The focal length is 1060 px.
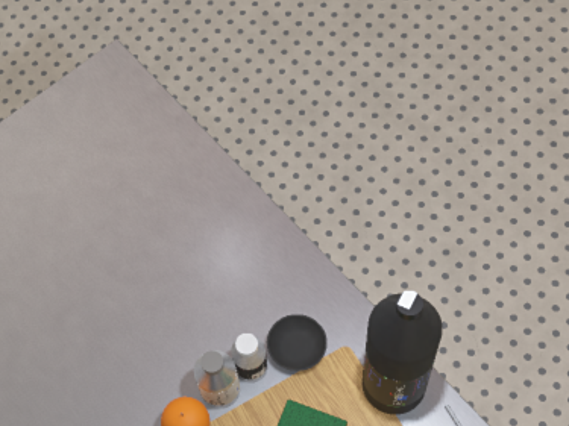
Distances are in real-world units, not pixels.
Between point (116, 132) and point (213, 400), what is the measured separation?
1.620ft

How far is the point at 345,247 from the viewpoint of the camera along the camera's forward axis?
229.5cm

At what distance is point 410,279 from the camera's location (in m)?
2.258

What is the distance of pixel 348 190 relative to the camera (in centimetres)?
235.6

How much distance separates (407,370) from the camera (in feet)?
4.302

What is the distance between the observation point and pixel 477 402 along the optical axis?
213.7 centimetres

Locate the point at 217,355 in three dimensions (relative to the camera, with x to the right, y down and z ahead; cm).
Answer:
(-8.8, 18.9, 140.3)

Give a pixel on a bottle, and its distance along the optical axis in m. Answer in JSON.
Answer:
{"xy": [217, 379], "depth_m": 1.413}

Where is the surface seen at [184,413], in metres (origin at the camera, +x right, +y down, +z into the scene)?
(-0.136, 0.273, 1.433)

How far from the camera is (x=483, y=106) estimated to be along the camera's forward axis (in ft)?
7.992

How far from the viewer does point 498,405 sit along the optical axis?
6.999 ft

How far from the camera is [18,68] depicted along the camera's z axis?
8.321 ft
